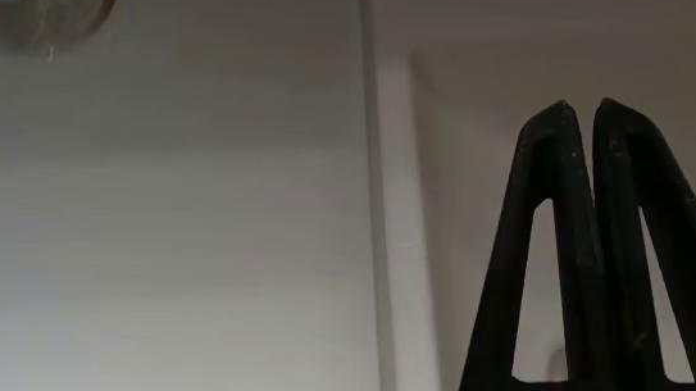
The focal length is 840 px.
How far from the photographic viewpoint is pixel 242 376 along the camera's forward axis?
364 millimetres

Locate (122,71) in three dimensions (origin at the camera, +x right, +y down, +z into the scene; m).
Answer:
(-0.116, -0.066, 0.468)

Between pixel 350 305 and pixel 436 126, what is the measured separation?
9.3cm

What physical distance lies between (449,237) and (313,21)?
177mm

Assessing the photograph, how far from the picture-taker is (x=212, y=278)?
0.392m

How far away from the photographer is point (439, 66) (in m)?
0.400

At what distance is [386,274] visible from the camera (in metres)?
0.324

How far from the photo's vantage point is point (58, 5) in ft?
1.508

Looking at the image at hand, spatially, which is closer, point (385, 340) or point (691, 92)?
point (385, 340)

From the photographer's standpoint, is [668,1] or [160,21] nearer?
[668,1]

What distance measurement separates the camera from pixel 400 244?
12.80 inches

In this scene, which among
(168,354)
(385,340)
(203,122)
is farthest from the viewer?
(203,122)

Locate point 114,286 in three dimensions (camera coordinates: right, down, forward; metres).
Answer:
(-0.099, 0.040, 0.393)

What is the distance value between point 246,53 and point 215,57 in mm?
16

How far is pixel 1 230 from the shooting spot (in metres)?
0.414

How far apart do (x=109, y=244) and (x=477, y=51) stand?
192 mm

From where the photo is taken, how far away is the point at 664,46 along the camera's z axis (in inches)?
15.57

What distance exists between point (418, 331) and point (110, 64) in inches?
10.04

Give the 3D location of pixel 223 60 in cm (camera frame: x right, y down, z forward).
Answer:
(-6.4, -7.3, 46.8)

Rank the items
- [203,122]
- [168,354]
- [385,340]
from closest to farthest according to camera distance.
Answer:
[385,340]
[168,354]
[203,122]

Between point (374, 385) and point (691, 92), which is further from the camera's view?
point (691, 92)

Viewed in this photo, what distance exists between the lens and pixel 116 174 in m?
0.428

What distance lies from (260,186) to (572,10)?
17.5cm
